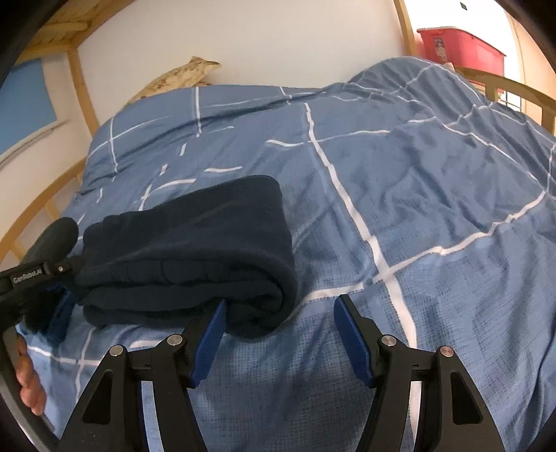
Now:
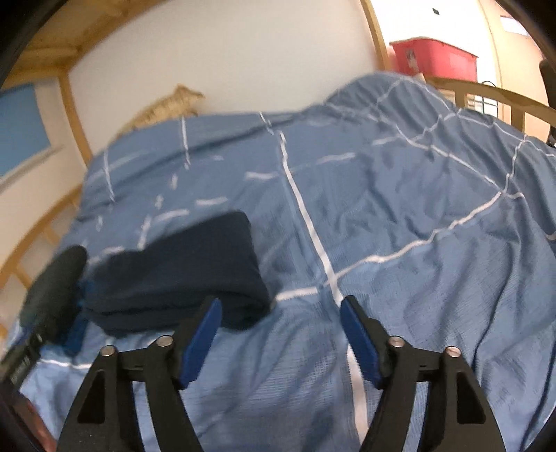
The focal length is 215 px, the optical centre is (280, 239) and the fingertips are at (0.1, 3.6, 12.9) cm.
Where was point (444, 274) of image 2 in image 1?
[511, 276]
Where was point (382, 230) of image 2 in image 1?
[438, 215]
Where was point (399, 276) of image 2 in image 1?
[466, 274]
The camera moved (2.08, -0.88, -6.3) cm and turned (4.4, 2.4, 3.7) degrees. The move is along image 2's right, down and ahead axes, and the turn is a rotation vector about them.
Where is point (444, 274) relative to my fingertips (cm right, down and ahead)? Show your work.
In image 1: (511, 276)
Lens distortion: too large to triangulate
Depth by eye ≈ 15.8 cm
Right of the camera ≈ 15.6 cm
Down from the camera ≈ 3.3 cm
From the fingertips = (right, down, depth) − fingertips = (15.6, 3.3, 15.8) − (0.1, 3.6, 12.9) = (15.5, -0.3, 2.9) cm
If I closed now, would that point be between the fingertips? no
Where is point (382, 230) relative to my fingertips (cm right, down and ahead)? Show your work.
In image 1: (438, 215)
Lens distortion: too large to triangulate
Depth by eye ≈ 23.2 cm
Right of the camera ≈ 11.9 cm
Down from the camera ≈ -1.1 cm
From the fingertips = (right, down, depth) − fingertips = (11.9, -1.1, 23.2) − (0.1, 3.6, 12.9) = (11.8, -4.7, 10.3) cm
If I closed now, would that point be between the fingertips? no
